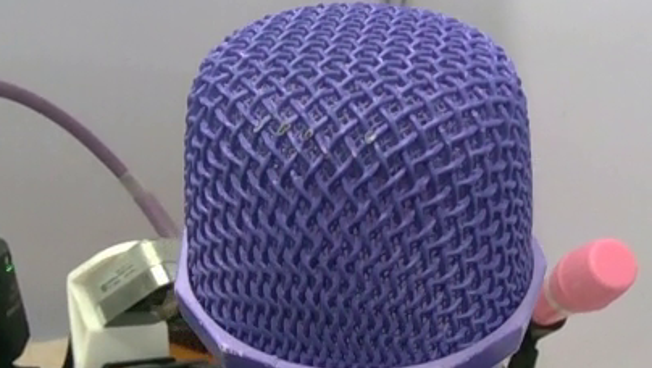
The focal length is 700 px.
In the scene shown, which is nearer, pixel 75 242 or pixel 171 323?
pixel 171 323

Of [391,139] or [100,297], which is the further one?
[100,297]

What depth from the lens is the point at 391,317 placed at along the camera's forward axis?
79 mm

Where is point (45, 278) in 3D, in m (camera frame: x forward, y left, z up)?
(0.787, 0.305, -0.105)

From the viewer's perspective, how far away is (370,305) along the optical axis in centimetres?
7.9

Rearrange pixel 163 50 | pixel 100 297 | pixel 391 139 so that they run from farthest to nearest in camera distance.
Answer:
pixel 163 50 → pixel 100 297 → pixel 391 139

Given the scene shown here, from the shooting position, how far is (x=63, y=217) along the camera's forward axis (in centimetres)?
77.7

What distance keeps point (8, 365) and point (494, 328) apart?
0.32m

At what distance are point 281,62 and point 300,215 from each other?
18mm

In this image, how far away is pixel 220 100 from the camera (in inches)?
3.29

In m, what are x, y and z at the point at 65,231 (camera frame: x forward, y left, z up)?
(0.783, 0.281, -0.054)

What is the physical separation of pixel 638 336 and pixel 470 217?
0.71m

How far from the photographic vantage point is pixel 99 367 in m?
0.31

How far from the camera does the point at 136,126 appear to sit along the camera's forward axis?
0.79 m

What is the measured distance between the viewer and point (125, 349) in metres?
0.31

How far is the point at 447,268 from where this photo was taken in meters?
0.08

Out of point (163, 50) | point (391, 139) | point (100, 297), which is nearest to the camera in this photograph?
point (391, 139)

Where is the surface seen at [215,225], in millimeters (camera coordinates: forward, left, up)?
(85, 13, -5)

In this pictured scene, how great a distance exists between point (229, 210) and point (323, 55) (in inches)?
0.83

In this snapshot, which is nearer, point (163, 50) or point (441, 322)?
point (441, 322)

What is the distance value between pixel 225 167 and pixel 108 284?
245mm

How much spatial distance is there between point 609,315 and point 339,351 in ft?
2.37

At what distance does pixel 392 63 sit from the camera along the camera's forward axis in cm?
8.2
